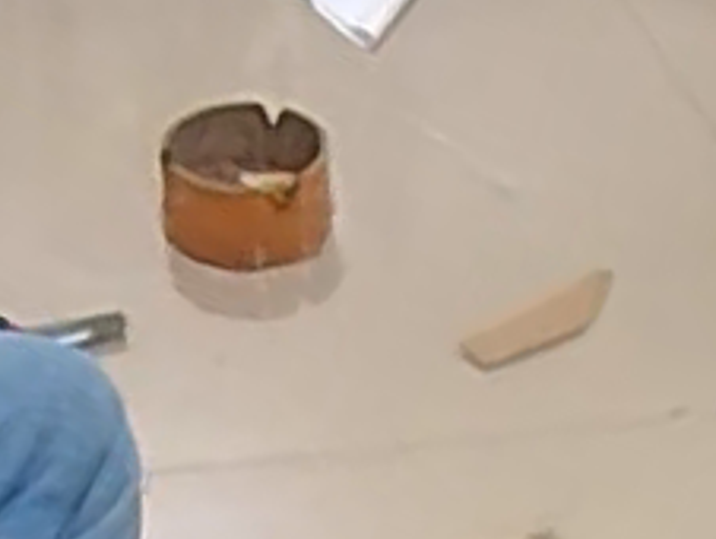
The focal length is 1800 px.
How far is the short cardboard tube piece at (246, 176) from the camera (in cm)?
89.1
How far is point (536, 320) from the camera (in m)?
0.813
